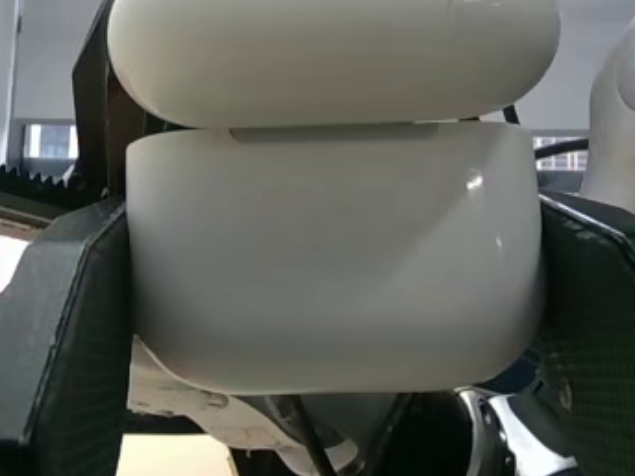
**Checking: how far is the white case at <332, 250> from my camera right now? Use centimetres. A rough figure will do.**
9 cm

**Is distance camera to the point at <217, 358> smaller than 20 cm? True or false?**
true

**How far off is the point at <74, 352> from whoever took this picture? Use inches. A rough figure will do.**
3 in

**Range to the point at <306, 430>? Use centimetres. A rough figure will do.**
24 cm

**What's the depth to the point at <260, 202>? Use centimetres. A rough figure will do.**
9 cm

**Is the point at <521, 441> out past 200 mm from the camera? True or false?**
true

